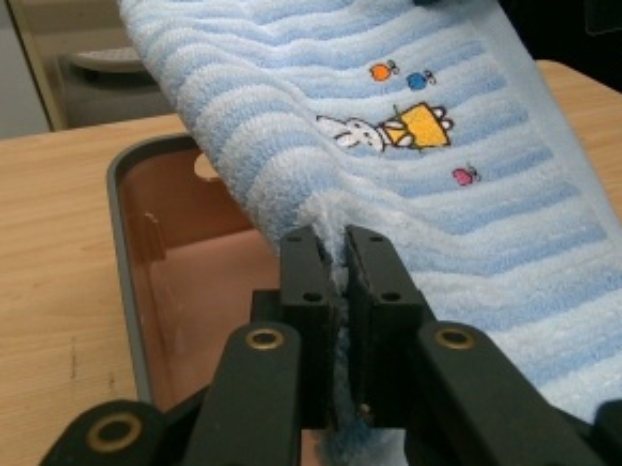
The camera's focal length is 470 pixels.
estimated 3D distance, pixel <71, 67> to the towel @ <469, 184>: 2.06 m.
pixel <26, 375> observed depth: 0.26 m.
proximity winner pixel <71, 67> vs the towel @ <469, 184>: The towel @ <469, 184>.
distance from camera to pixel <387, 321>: 0.08 m.
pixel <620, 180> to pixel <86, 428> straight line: 0.51 m.
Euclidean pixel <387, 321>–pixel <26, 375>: 0.26 m.
